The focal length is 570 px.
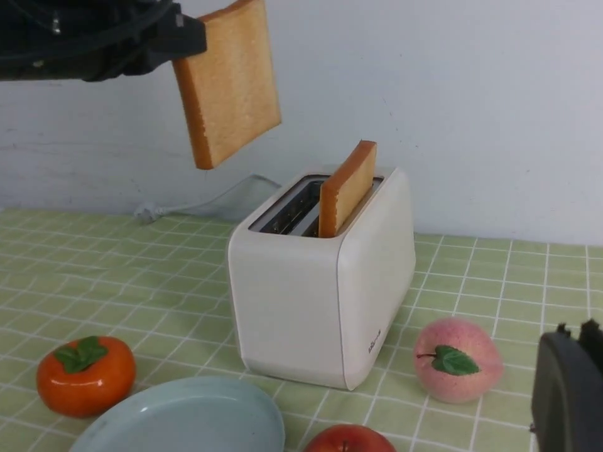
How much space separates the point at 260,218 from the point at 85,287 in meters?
0.383

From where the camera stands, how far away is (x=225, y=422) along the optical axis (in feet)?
1.753

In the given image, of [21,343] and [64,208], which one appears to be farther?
[64,208]

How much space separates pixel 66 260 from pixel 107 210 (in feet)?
0.706

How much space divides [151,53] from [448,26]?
1.535 ft

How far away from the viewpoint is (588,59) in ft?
2.160

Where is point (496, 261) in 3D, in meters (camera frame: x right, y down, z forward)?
(0.254, 0.046, 0.724)

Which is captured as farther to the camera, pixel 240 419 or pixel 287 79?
pixel 287 79

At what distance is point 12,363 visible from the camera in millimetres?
678

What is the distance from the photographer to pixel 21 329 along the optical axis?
2.424ft

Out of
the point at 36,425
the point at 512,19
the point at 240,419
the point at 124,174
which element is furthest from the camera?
the point at 124,174

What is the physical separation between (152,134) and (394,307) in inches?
22.16

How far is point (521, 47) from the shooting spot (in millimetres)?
682

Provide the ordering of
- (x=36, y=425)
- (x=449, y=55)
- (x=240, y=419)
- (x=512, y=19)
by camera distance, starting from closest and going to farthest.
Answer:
(x=240, y=419)
(x=36, y=425)
(x=512, y=19)
(x=449, y=55)

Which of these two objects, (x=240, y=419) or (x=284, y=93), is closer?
(x=240, y=419)

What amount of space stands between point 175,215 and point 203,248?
16.1cm

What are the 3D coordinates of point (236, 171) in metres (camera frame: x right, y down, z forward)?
(-0.104, -0.088, 0.931)

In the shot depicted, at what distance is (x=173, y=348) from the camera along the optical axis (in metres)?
0.655

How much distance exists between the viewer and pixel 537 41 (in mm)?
672

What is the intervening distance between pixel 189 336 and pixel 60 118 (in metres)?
0.567

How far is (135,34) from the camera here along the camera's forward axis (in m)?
0.345

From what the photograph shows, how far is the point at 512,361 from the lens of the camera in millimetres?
551

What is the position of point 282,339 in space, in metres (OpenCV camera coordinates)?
(-0.017, 0.103, 0.519)
